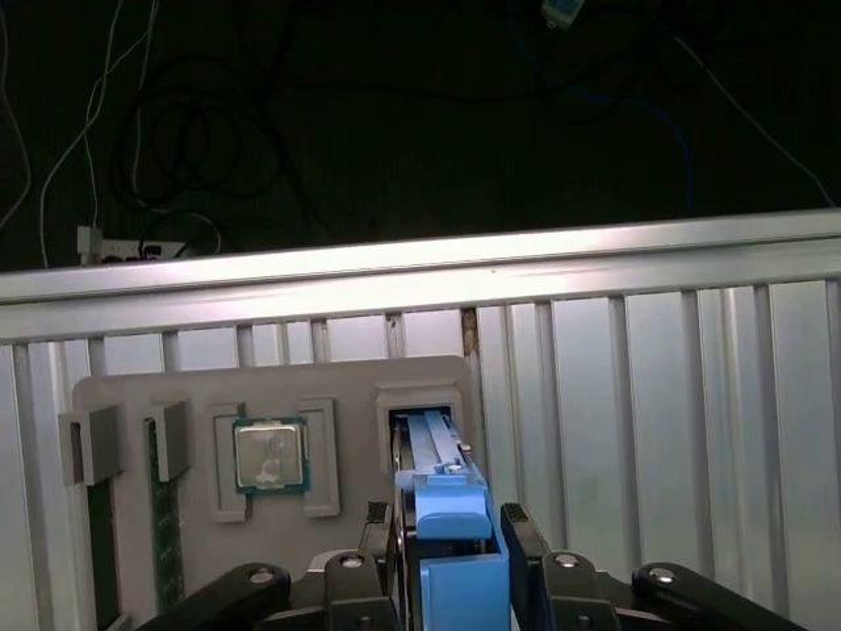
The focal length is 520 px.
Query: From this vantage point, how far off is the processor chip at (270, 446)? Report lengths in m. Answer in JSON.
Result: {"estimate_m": 0.255}
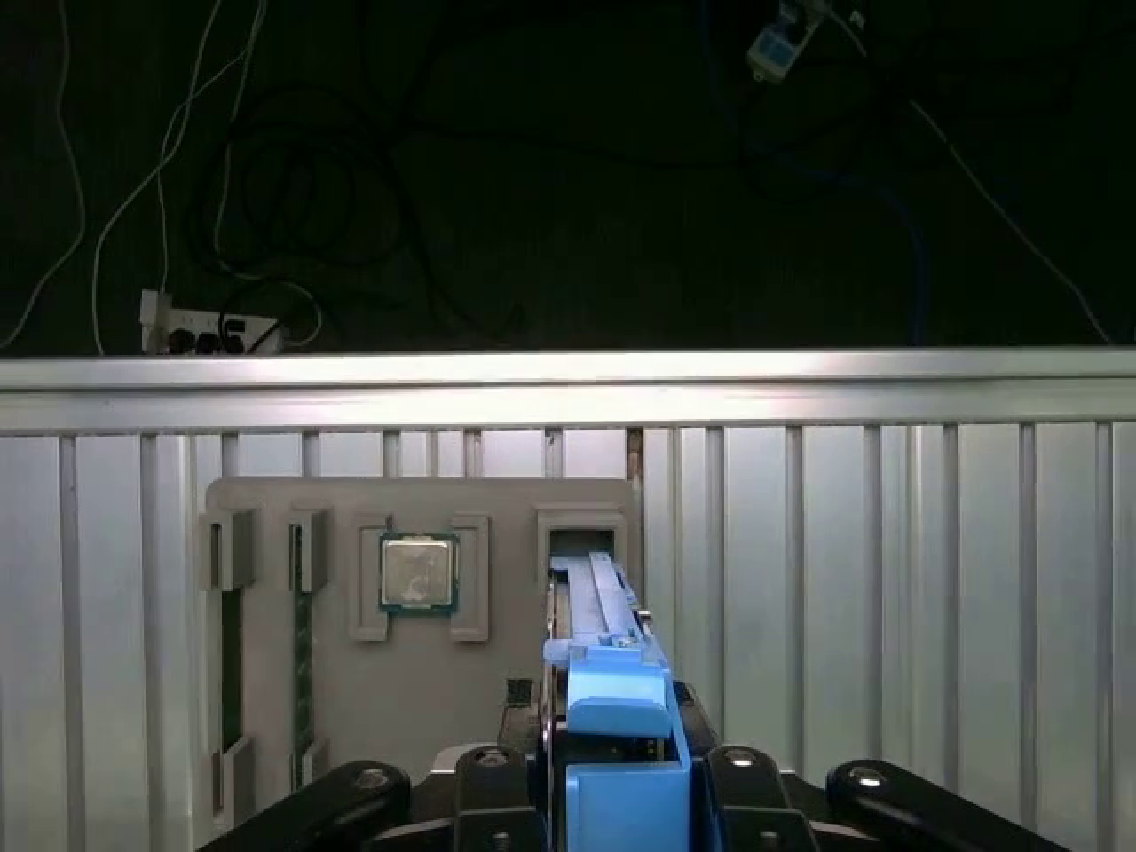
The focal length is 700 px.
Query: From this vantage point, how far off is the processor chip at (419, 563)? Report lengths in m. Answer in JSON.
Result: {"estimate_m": 0.325}
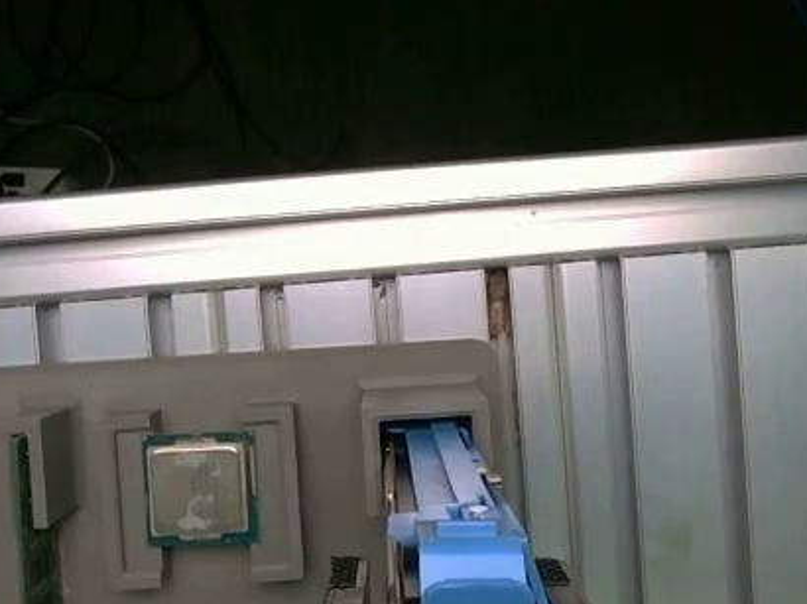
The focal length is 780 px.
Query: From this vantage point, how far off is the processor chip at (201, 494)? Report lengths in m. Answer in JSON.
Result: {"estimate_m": 0.255}
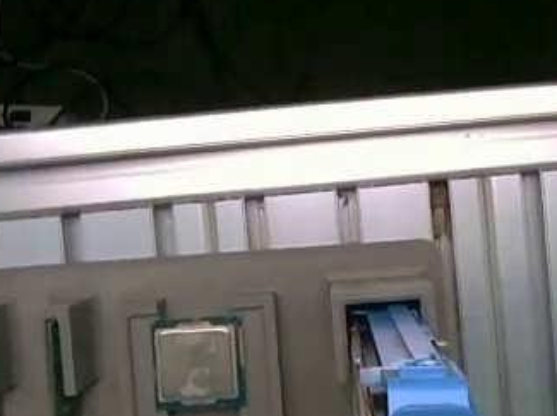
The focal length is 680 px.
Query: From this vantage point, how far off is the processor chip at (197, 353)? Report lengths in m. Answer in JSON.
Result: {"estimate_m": 0.271}
